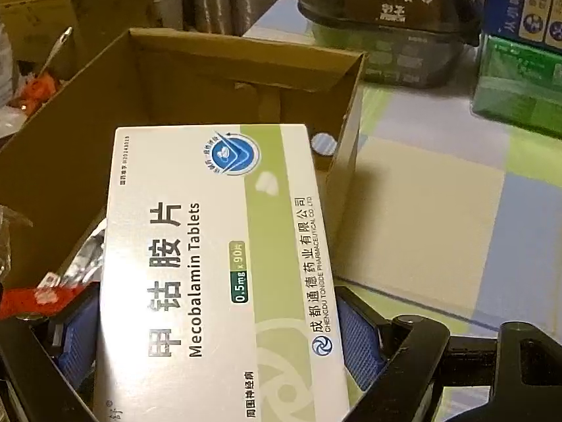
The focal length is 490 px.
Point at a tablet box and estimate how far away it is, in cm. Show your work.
Location: (220, 281)
Endpoints: (102, 281), (332, 281)
Size in pixels = 332 - 102 = 230 px
True size ≈ 6.2 cm
Distance from the camera = focal length · true size / size in pixels = 490 · 6.2 / 230 = 13.2 cm
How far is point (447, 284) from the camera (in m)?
0.35
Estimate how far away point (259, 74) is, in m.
0.40
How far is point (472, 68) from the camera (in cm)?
54.8
